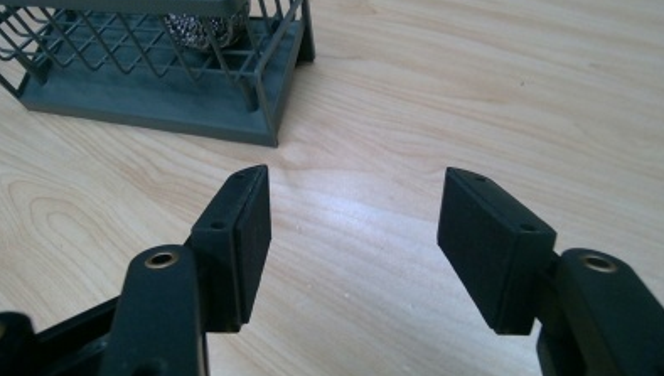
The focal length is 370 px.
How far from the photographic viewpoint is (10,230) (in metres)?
0.23

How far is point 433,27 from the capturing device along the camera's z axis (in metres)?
0.30

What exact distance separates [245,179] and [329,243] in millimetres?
117

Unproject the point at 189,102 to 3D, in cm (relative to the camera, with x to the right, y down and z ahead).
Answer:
(-10.1, -6.1, 25.7)

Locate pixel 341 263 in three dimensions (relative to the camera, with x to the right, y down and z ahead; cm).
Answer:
(0.5, 4.1, 20.0)

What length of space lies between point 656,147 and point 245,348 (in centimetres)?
26.3

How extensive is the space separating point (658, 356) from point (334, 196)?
17.9 centimetres

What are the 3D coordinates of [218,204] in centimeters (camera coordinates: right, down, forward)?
(-2.6, 0.4, 8.3)

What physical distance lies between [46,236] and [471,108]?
291 mm

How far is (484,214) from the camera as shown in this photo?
0.08 m

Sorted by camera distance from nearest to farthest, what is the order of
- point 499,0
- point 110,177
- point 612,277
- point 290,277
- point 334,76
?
point 612,277
point 290,277
point 110,177
point 334,76
point 499,0

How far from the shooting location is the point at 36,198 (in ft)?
0.81

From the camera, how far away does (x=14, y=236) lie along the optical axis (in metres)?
0.23

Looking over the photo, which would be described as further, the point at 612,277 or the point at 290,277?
the point at 290,277

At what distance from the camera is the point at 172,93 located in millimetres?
262

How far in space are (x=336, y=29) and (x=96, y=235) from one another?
24.3cm

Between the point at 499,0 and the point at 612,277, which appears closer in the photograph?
the point at 612,277

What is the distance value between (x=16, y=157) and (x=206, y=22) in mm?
198

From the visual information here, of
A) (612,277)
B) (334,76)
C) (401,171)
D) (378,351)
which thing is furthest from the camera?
(334,76)

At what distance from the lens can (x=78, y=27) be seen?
0.30 m

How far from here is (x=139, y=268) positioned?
66mm

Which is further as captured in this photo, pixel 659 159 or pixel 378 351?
pixel 659 159

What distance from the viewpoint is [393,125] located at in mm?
250
